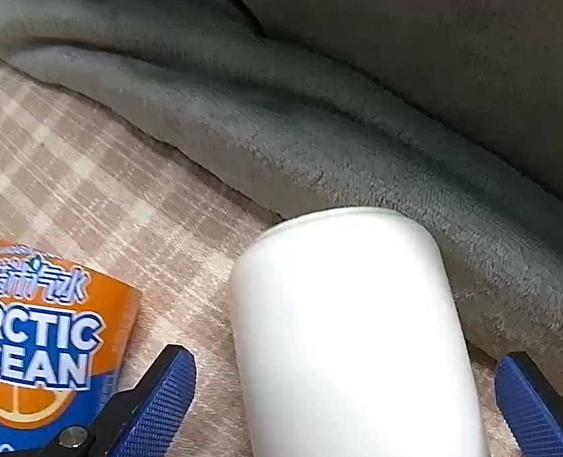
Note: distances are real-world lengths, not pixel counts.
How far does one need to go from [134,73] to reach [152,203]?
59 mm

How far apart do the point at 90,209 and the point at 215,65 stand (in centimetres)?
9.2

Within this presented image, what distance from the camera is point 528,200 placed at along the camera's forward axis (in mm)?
112

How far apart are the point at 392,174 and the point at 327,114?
0.031 meters

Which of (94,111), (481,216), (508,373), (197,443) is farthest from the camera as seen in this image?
(94,111)

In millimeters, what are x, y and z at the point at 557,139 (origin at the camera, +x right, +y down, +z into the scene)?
(77, -26, 96)

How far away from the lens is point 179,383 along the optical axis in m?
0.105

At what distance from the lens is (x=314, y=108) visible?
13.4 cm

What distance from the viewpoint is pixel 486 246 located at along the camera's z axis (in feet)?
0.366

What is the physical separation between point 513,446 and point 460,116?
5.08 inches

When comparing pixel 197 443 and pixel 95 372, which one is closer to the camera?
pixel 95 372

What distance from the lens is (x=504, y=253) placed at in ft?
0.359

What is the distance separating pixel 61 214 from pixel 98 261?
0.116ft

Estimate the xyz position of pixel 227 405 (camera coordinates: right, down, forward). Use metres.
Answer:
(-0.023, 0.068, 0.150)

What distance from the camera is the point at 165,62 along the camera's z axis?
159mm

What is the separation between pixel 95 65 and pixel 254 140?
0.350 ft

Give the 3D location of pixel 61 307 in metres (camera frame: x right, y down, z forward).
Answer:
(-0.069, 0.023, 0.113)

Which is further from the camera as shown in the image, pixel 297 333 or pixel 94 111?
pixel 94 111

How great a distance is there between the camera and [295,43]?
139 millimetres

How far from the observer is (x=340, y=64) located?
13.4 cm

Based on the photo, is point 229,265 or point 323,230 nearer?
point 323,230

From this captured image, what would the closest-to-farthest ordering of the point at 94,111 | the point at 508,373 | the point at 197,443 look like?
the point at 508,373, the point at 197,443, the point at 94,111

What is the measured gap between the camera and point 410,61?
11.4 centimetres
